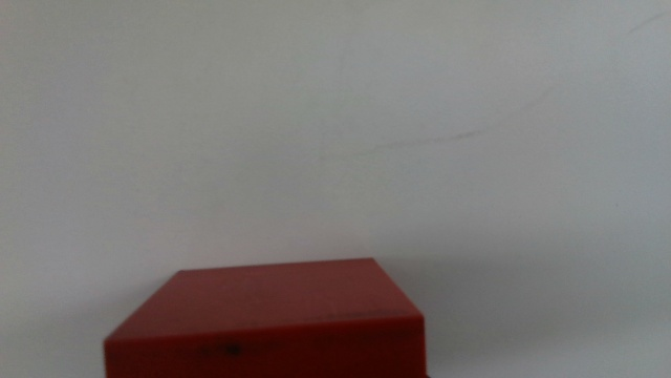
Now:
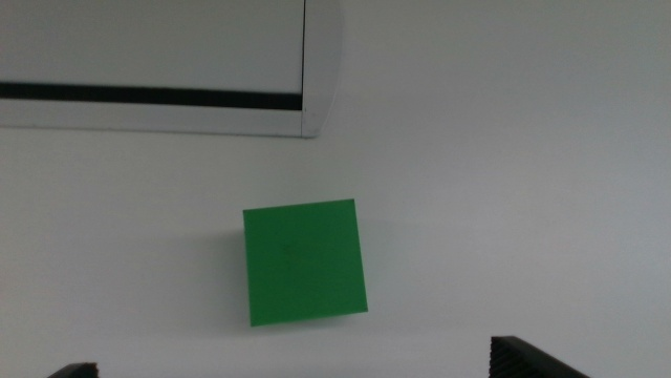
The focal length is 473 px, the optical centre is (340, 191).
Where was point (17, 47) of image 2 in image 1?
out of view
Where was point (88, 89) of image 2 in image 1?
out of view
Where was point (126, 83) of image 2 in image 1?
out of view
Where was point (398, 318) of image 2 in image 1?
out of view
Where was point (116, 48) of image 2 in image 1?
out of view
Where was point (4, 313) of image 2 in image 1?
out of view
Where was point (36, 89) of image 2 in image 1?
out of view
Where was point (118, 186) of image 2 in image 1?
out of view
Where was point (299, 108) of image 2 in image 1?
out of view
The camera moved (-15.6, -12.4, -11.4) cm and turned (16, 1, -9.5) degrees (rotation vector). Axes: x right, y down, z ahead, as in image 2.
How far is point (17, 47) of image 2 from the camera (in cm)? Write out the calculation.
Same point in image 1: out of view, so can't triangulate
Estimated depth ≈ 27.6 cm
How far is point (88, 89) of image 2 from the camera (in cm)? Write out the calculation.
Same point in image 1: out of view, so can't triangulate
Estimated depth ≈ 27.1 cm
